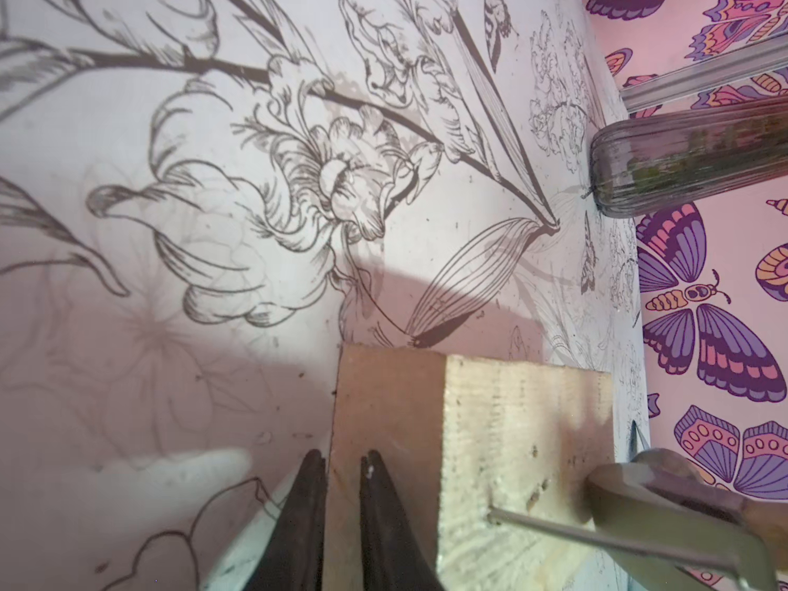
> The wooden block at <460, 454> — how much sideways and how much up or down to line up? I need it in mm. Positive means right and up.
[28, 8]
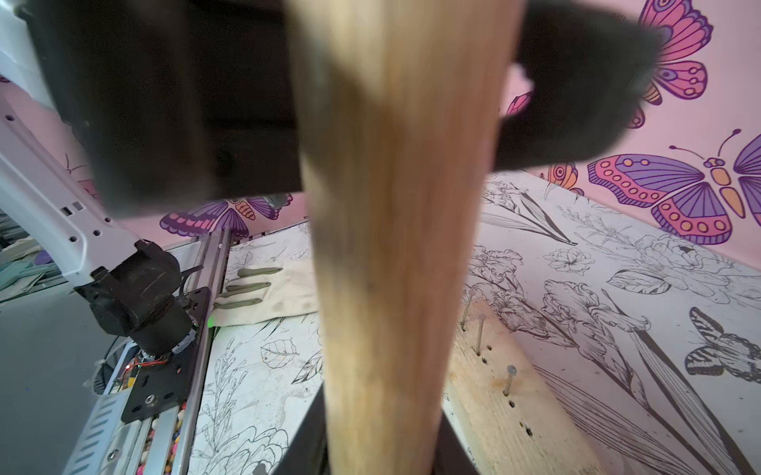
> The wooden block at <524, 437> — how much sideways and how much up or down to line up? I need it in mm. Use signs: + is right and up.
[121, -148]
